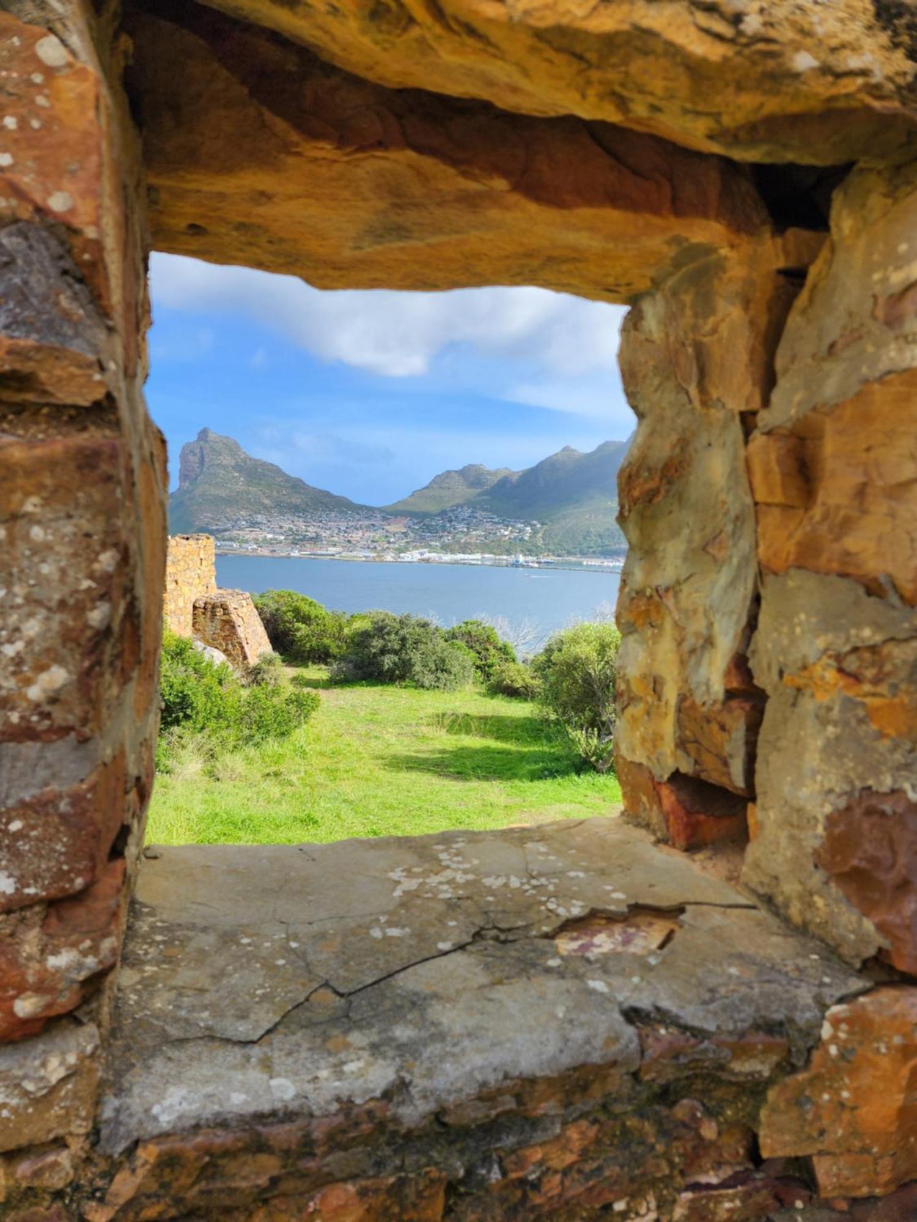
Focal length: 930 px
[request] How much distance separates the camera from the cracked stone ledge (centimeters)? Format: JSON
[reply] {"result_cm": 90.3}
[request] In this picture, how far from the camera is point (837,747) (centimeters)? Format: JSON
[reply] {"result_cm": 92.0}
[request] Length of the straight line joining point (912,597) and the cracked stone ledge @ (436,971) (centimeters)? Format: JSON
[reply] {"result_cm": 58.6}
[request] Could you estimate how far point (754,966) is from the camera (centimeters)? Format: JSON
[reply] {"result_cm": 91.3}
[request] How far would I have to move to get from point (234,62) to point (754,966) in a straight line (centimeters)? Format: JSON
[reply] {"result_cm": 101.8}
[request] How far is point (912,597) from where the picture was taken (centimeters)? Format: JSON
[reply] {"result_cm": 89.4}
